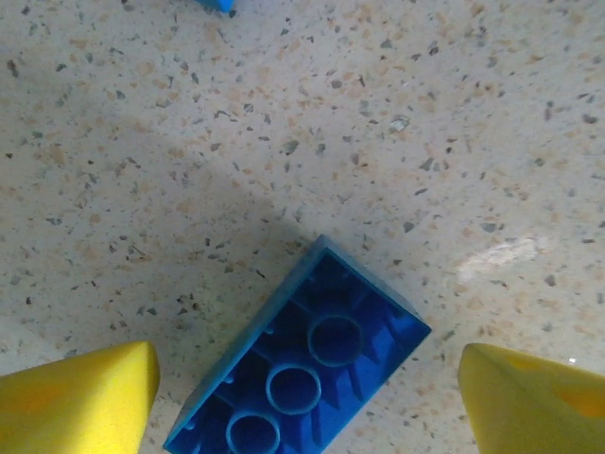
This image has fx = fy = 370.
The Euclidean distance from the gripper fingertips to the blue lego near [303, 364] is 5 millimeters.
